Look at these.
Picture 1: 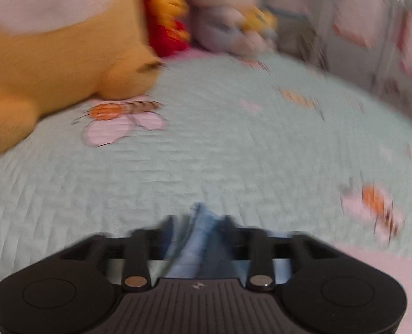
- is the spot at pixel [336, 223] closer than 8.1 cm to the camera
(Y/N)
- N.
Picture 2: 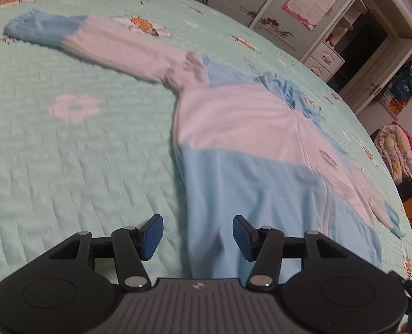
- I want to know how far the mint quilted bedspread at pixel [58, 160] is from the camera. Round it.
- 14 cm.
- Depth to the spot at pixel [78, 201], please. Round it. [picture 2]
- 13 cm.
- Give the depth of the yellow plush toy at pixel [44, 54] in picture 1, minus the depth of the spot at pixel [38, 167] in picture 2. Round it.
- 6 cm.
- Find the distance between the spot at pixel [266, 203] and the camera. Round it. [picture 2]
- 21 cm.
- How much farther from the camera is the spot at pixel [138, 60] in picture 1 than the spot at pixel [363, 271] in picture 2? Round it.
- 27 cm.
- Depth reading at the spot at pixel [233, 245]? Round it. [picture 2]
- 16 cm.
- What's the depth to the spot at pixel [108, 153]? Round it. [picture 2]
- 16 cm.
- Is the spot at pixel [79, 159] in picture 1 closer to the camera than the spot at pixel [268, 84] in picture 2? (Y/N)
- Y.
